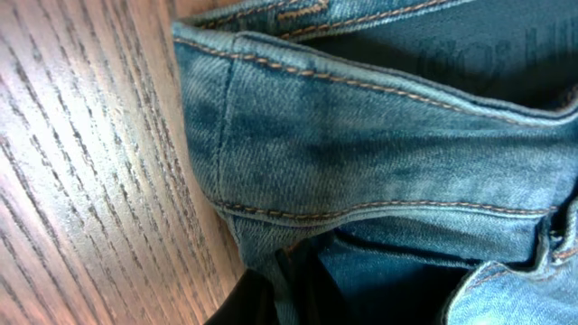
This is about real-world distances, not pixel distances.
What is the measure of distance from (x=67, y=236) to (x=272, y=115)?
0.228 ft

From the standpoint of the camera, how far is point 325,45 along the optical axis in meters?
0.080

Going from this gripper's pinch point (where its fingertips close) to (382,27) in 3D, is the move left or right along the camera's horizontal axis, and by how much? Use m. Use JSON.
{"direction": "right", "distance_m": 0.027}

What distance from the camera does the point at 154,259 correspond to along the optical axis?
93mm

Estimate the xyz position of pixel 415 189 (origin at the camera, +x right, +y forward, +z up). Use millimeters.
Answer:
(40, 94, -8)

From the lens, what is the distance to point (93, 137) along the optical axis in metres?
0.074

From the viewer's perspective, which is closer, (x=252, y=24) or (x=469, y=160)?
(x=252, y=24)

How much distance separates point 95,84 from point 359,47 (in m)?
0.068

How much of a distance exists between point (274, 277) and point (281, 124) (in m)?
0.041

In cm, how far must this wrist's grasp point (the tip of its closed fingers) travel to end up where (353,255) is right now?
2.5

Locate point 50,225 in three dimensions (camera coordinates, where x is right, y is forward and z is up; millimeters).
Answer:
(-68, 82, -17)

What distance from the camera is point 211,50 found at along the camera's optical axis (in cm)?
6.9

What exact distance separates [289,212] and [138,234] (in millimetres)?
46

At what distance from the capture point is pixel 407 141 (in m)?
0.089

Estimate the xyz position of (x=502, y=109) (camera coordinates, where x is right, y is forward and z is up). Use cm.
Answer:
(6.3, 8.6, 1.6)

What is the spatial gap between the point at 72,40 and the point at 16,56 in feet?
0.041

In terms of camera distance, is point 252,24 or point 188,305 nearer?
point 252,24

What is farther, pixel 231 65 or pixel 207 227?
pixel 207 227

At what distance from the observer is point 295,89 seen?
0.074 meters

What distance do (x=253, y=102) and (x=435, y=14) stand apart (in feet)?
0.189

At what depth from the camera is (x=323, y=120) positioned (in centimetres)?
7.8

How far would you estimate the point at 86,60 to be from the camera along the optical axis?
0.067 meters

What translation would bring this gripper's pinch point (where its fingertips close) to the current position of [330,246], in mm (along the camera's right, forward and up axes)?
(15, 5, 5)

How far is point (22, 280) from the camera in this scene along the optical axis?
0.287 feet
